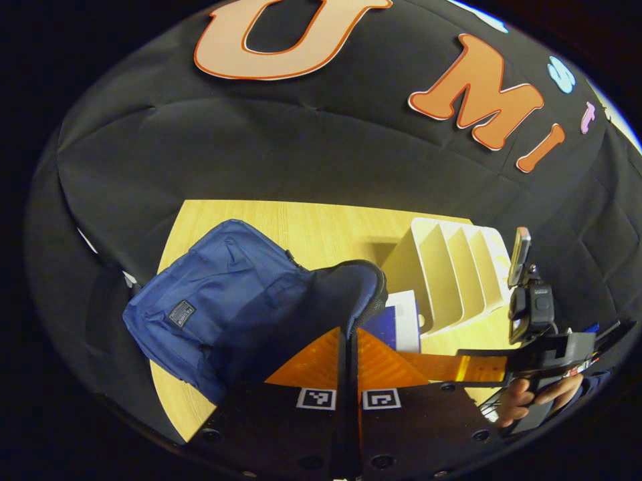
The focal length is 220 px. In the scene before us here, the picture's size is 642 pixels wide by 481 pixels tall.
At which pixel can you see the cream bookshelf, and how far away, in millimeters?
[449, 274], 367 millimeters

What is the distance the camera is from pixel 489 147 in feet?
1.353

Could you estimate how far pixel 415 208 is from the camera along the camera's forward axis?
69.1 centimetres

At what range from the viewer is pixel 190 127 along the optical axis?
1.089 feet

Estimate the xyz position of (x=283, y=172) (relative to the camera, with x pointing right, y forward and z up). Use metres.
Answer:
(-0.096, 0.503, 0.193)

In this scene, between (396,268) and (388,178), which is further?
(388,178)

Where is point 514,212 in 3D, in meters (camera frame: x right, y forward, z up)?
(0.993, 0.761, 0.176)

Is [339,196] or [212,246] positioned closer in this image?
[212,246]

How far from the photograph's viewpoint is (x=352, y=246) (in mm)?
579

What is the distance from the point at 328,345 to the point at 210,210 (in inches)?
21.77

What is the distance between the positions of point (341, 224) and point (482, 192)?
562mm

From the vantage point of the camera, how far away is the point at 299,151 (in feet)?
1.470

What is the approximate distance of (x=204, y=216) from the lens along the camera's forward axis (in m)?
0.517

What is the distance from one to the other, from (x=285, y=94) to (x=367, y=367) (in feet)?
1.482

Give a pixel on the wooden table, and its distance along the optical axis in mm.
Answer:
[315, 227], 597 mm

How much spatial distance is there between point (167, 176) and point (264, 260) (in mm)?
388

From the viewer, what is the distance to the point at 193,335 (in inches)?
10.11

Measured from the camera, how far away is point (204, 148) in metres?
0.394

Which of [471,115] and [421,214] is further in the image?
[421,214]
